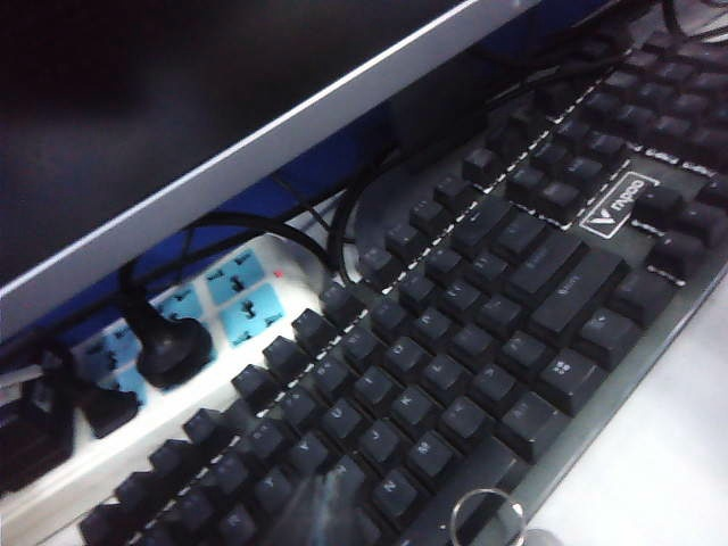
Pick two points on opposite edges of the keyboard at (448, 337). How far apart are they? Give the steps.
True span ≈ 13.2 cm
Opposite edges: (365, 252), (571, 464)
Span in pixels = √((571 - 365)² + (464 - 252)²) = 296 px
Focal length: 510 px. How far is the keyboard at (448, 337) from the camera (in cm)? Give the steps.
Depth = focal length × true span / span in pixels = 510 × 13.2 / 296 = 22.7 cm
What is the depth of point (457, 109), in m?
0.329
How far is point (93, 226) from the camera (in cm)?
17.3
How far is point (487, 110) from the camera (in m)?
0.328
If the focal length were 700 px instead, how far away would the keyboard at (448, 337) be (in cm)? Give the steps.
Depth = focal length × true span / span in pixels = 700 × 13.2 / 296 = 31.2 cm
